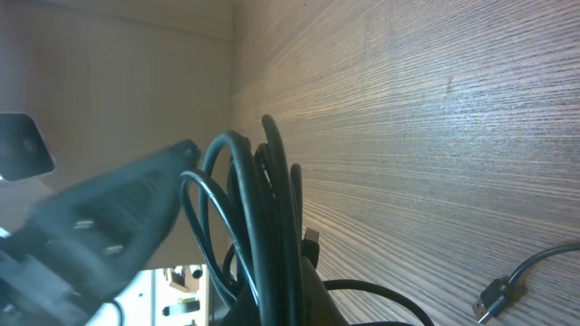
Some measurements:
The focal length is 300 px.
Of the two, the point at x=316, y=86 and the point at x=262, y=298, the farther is the point at x=316, y=86.
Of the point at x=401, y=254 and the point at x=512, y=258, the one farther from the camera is the point at x=401, y=254.
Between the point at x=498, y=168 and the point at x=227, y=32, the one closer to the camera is the point at x=498, y=168.
